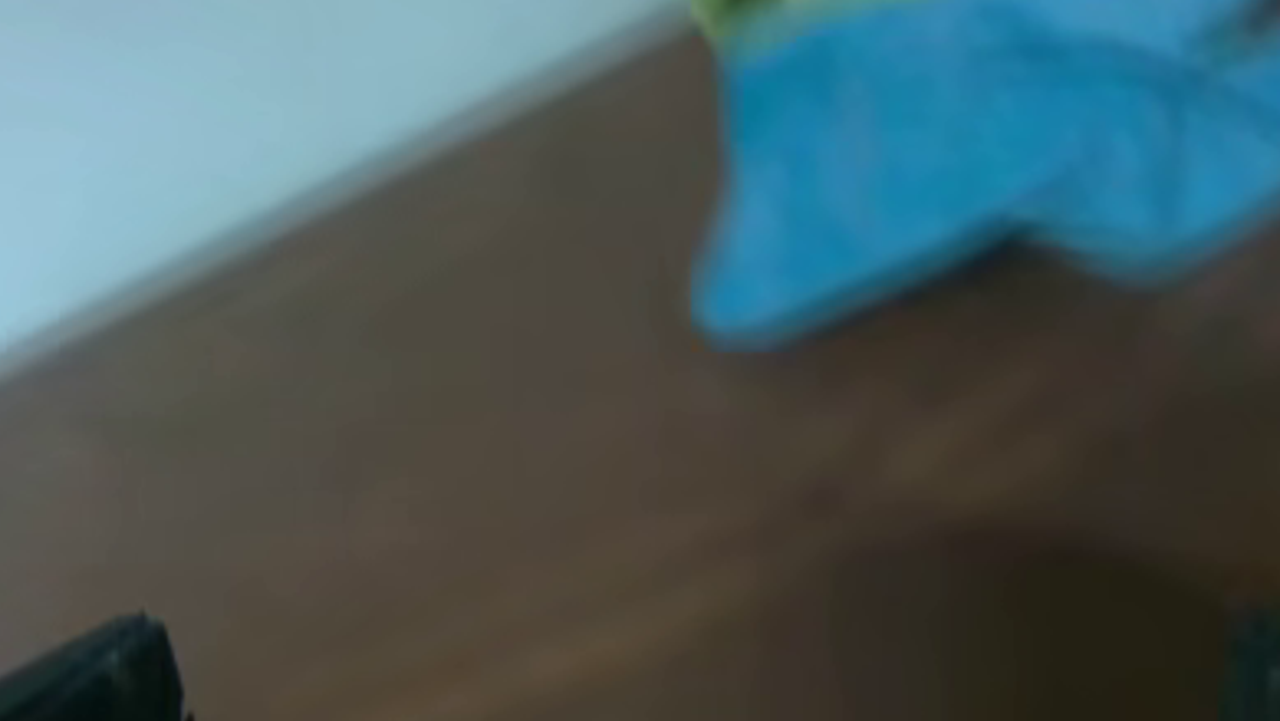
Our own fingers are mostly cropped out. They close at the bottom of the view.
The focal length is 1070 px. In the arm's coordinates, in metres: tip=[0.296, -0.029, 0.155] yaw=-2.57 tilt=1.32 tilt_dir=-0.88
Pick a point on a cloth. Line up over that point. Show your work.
Cloth: pixel (1054, 103)
Spot straight below the gripper: below the image
Error right in the image: about 0.073 m
Error up in the image: about 0.258 m
Image right, in the arm's axes = (cos(yaw), sin(yaw)) = (cos(-2.57), sin(-2.57)) = (-0.841, -0.541)
Image up, in the arm's axes = (-sin(yaw), cos(yaw)) = (0.541, -0.841)
Move = error right * image right + error up * image up = 0.073 * (-0.841, -0.541) + 0.258 * (0.541, -0.841) = (0.078, -0.256) m
New position = tip + move = (0.296, -0.029) + (0.078, -0.256) = (0.374, -0.285) m
Distance to move = sqrt(0.078^2 + (-0.256)^2) = 0.268 m
Lined up before the move (within 0.02 m)? 0.268 >= 0.02, so no
